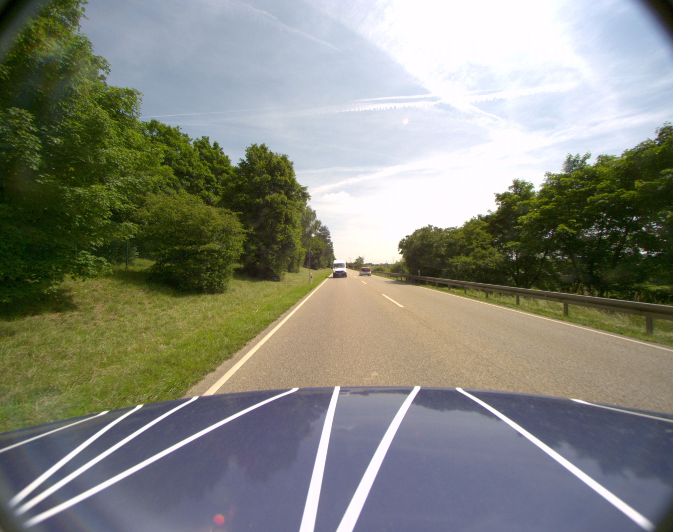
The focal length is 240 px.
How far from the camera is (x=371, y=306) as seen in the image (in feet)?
31.7

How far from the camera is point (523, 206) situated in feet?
66.1

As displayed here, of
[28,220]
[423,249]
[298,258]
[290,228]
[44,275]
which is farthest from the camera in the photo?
[298,258]

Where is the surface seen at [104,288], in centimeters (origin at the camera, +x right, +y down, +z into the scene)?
(-941, 80, 955)

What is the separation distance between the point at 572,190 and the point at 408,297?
1514 cm

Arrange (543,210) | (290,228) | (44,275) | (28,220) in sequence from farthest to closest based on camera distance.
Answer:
(290,228) → (543,210) → (44,275) → (28,220)

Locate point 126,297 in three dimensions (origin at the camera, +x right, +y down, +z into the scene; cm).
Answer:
(-868, 116, 970)

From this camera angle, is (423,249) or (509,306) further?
(423,249)

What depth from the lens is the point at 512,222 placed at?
23771mm

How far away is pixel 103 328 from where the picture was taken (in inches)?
268

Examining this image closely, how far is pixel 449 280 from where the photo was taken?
17970mm

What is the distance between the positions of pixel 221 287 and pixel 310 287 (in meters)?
6.25

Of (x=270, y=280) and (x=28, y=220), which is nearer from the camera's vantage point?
(x=28, y=220)

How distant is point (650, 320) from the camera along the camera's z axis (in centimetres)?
538

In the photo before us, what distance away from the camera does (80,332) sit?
621 centimetres

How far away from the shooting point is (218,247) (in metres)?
12.8

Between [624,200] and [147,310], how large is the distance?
23.1 meters

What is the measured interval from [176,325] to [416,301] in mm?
9429

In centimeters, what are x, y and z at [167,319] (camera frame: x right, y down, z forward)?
(-607, 181, 844)

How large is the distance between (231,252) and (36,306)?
7.84 m

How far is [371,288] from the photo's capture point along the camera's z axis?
17.0 meters

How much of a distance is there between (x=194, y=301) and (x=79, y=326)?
464 centimetres

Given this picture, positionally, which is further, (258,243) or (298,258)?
(298,258)
